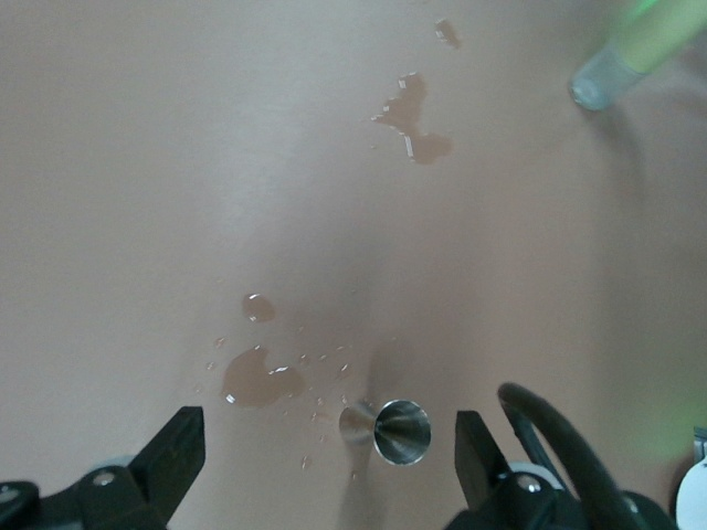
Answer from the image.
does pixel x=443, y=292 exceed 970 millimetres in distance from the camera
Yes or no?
no
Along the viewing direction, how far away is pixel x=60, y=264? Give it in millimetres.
395 millimetres
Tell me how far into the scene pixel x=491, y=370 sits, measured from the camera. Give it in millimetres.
490 millimetres
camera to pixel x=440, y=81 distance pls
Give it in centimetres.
59.6 centimetres
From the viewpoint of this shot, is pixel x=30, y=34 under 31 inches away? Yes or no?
yes
